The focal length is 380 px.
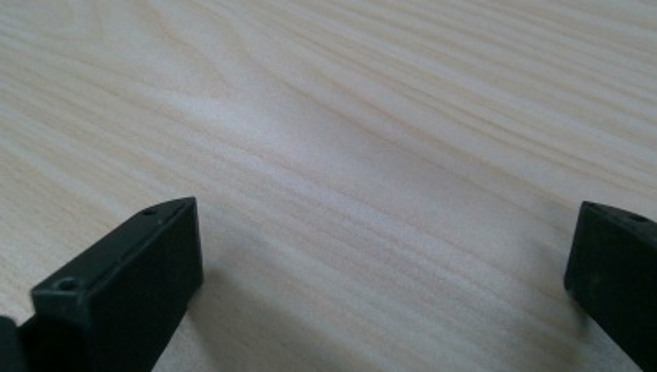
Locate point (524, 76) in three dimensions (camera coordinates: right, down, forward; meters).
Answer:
(0.065, -0.036, 0.124)

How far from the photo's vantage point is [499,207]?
10.4 cm

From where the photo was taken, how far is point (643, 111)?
115 mm

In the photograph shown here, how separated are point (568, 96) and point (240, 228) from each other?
0.360 ft

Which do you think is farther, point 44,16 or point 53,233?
point 44,16

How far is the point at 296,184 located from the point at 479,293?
57mm

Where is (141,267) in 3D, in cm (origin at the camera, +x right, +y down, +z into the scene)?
(-3.0, 1.3, 6.3)

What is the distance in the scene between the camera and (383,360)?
3.48 inches

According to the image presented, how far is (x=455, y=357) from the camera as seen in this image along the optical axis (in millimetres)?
88

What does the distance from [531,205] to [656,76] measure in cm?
6.8

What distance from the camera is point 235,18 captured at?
14.1 centimetres

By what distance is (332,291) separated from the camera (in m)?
0.10

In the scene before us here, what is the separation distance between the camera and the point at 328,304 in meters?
0.10

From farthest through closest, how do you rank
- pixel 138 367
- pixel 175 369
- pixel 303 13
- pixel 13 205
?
pixel 303 13
pixel 13 205
pixel 175 369
pixel 138 367

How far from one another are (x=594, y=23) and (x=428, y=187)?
0.304ft

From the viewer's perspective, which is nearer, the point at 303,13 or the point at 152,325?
the point at 152,325

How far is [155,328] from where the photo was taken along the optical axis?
2.67 inches

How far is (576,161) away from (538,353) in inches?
2.22

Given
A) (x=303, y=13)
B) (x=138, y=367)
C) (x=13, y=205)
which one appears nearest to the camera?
(x=138, y=367)

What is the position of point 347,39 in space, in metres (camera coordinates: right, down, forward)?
(0.007, -0.052, 0.134)

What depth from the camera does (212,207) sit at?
10.8cm

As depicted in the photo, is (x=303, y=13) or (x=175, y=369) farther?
(x=303, y=13)

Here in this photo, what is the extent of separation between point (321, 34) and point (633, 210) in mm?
111
